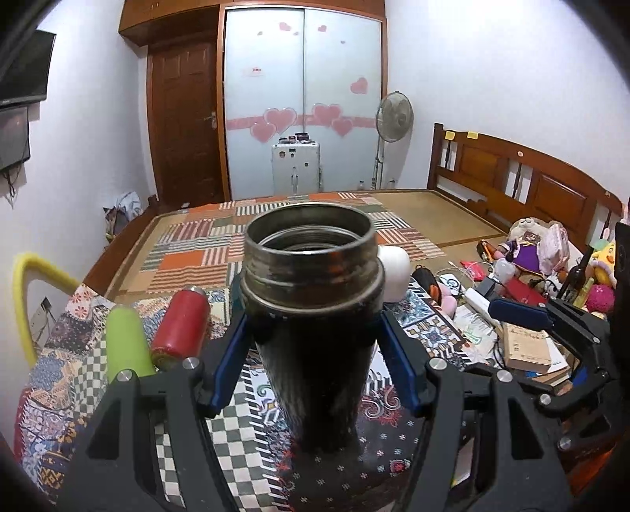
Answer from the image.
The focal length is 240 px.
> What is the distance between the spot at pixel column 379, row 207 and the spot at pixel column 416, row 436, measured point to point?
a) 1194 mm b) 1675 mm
a)
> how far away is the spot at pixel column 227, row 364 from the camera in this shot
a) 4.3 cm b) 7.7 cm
b)
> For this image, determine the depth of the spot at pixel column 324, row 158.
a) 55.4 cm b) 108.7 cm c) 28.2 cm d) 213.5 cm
d)
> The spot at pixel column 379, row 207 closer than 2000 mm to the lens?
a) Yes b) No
a)
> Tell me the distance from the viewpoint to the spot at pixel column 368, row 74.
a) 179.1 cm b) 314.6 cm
a)
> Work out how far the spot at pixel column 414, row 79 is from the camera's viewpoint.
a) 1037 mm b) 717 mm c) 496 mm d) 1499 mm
d)
